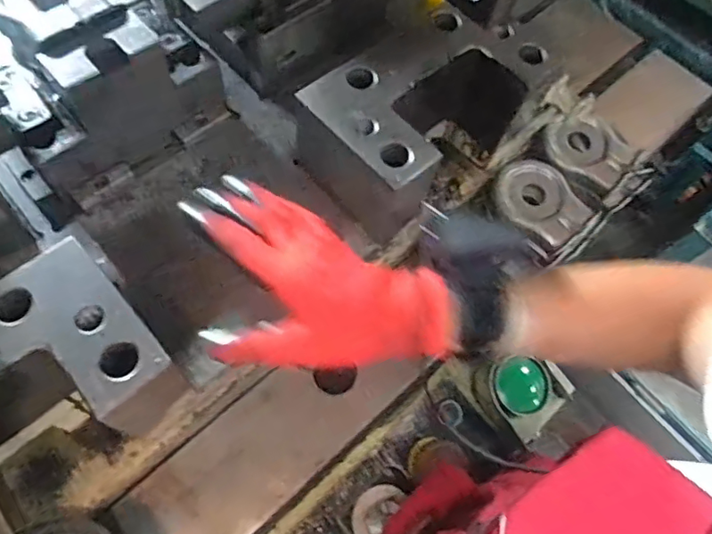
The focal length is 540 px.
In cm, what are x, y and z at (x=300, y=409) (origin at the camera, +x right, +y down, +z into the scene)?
(-6.1, 15.6, 59.6)

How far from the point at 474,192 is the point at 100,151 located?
1.437 feet

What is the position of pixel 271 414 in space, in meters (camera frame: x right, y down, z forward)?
(-0.093, 0.161, 0.589)

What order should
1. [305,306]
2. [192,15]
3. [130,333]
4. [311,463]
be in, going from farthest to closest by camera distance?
[311,463], [192,15], [130,333], [305,306]

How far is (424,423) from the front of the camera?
603 millimetres

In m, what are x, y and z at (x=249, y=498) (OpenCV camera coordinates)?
(-0.109, 0.235, 0.552)

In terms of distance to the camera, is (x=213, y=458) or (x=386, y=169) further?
(x=213, y=458)

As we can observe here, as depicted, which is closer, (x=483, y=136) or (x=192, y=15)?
(x=192, y=15)

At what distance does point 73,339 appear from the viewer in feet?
1.220

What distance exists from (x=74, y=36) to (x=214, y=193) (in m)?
0.224

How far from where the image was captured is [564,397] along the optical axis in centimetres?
64.0

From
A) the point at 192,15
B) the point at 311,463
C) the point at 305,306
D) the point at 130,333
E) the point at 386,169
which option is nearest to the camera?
the point at 305,306

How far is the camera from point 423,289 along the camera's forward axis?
1.117ft

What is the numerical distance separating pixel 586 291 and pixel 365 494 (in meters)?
0.339

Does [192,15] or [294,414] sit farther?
[294,414]

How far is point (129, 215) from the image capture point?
0.530 meters

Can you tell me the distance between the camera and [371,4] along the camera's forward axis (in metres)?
0.659

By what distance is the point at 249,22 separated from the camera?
54.7 cm

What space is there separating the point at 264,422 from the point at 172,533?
135 mm

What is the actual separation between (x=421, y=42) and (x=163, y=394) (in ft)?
1.675

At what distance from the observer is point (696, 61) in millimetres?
1481

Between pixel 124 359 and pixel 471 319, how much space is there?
23.8 cm

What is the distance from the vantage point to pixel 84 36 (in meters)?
0.461
